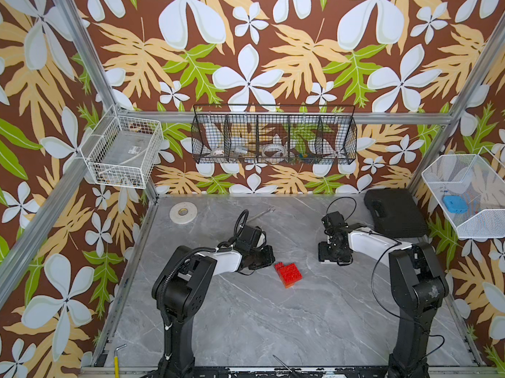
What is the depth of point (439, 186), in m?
1.012
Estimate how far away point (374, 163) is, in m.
1.135
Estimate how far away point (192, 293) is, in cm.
52.5
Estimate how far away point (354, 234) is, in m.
0.713
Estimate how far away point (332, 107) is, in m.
0.940
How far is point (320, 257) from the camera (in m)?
0.918
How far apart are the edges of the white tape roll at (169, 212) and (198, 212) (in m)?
0.127
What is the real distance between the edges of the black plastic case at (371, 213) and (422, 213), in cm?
21.5
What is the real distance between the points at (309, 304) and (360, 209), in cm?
53.2
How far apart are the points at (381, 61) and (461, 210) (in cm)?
52.4
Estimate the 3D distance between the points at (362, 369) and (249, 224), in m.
0.650
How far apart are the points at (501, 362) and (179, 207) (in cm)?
123.7
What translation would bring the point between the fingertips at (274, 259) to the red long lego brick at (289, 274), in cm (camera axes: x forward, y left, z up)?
-6.0, -4.9, -4.6
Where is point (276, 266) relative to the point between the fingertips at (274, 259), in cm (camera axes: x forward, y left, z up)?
-2.1, -0.5, -2.4
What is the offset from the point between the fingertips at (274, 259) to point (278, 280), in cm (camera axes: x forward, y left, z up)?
-4.5, -1.1, -7.0
